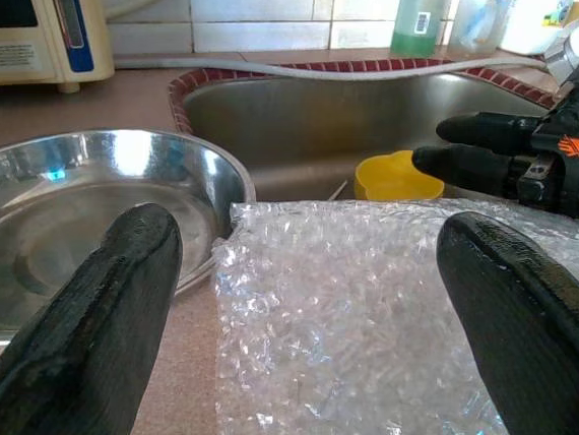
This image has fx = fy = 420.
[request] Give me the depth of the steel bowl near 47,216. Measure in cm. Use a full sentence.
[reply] The distance between the lens and the steel bowl near 47,216 is 22.5 cm.
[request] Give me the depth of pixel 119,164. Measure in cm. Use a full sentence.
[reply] Pixel 119,164 is at a depth of 25.1 cm.
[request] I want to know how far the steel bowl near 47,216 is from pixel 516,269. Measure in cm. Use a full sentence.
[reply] The steel bowl near 47,216 and pixel 516,269 are 23.2 cm apart.
